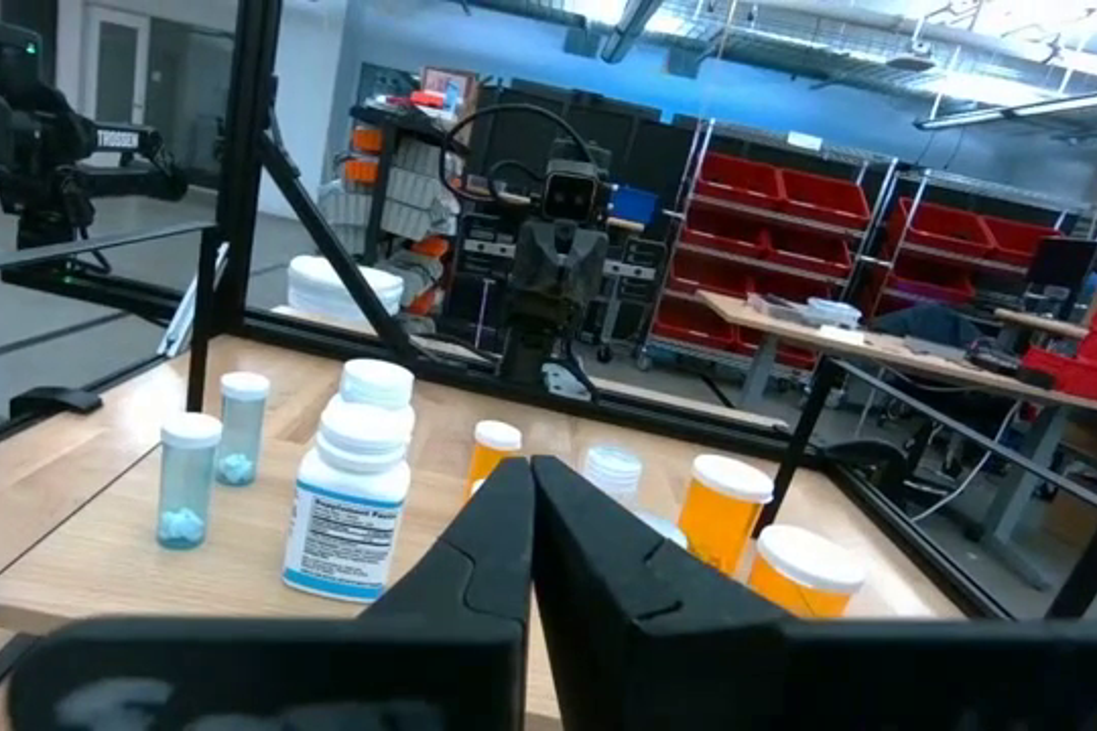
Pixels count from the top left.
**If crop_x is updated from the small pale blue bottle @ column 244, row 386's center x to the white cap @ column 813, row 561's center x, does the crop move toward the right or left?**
Right

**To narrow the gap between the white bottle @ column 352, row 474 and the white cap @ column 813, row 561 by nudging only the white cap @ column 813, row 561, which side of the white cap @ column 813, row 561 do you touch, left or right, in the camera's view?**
Right

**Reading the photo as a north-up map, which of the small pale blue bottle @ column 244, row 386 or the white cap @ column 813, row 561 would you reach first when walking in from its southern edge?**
The white cap

